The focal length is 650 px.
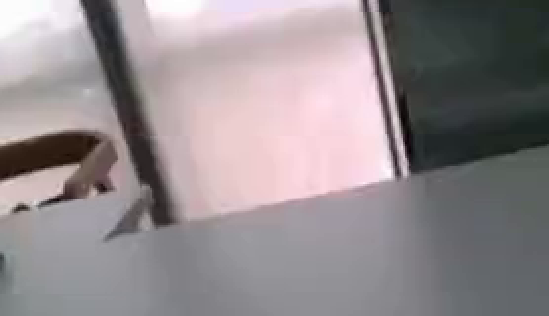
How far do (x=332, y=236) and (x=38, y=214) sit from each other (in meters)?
0.482

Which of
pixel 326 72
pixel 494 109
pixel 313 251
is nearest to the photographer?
pixel 313 251

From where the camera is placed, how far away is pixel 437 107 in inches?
46.91

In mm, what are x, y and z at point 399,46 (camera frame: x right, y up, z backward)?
(292, 254, -1510)

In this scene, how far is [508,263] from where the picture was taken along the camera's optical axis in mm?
423

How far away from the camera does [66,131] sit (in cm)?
183.8

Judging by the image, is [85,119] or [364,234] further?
[85,119]

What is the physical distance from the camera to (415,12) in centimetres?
148.9

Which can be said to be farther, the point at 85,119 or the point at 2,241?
the point at 85,119

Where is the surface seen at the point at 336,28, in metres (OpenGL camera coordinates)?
(0.167, 0.331, -1.721)

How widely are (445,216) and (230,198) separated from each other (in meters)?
1.393

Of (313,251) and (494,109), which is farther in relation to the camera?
(494,109)

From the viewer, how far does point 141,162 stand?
1893mm

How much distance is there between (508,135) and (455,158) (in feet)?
0.441

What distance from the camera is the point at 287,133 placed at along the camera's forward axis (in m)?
1.817

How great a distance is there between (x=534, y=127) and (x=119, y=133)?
1.112 meters

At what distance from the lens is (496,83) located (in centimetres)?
126.0

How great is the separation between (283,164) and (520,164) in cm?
125.7

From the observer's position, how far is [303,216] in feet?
2.025

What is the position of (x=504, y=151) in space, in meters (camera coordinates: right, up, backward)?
(0.540, 0.017, -1.484)

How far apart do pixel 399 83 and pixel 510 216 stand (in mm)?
591

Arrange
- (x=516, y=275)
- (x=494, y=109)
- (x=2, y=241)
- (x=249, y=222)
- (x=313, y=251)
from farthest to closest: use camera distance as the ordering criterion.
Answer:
(x=494, y=109)
(x=2, y=241)
(x=249, y=222)
(x=313, y=251)
(x=516, y=275)

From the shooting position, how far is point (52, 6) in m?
1.829
